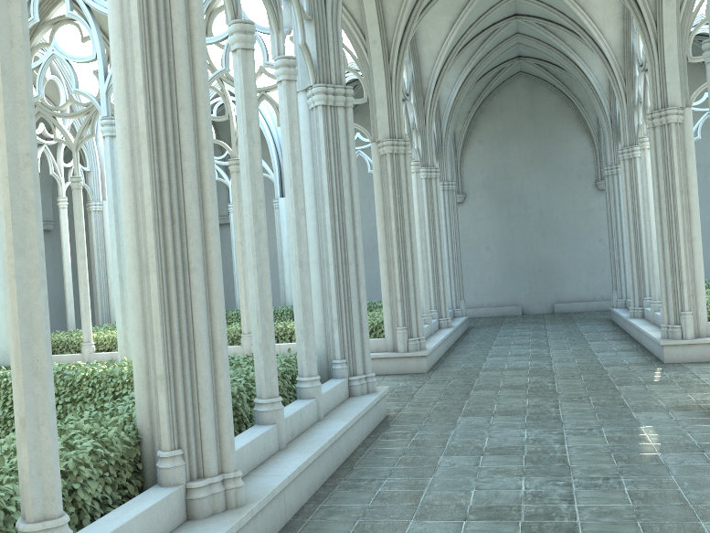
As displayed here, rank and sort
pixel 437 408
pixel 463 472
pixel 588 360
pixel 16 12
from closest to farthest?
pixel 16 12 < pixel 463 472 < pixel 437 408 < pixel 588 360

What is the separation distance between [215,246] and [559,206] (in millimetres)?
22101

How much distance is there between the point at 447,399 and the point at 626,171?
907cm

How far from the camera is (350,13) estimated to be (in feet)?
45.9

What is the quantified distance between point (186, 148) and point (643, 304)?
14493 mm

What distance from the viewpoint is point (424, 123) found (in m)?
18.7

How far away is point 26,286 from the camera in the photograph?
12.2ft

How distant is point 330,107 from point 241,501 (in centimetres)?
558

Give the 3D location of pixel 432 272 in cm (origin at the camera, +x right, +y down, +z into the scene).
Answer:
(177, 15, 1860)

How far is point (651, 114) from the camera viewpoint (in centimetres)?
1340

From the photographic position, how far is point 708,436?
26.0 ft

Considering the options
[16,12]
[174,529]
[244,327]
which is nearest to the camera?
[16,12]

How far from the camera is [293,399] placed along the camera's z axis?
8.86 m

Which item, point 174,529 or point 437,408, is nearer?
point 174,529

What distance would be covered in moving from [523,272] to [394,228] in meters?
13.2

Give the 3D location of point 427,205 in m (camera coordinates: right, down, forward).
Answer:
(1.65, -1.40, 18.59)

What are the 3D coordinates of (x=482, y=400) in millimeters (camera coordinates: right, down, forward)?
(1678, 1777, 10773)

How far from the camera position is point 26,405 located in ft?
12.1

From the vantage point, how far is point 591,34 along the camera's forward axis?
17.8 meters

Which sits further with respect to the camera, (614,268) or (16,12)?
(614,268)

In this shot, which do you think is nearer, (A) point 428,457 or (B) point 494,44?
(A) point 428,457

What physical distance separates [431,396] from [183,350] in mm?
6748

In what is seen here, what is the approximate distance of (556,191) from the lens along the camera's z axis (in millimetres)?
26056
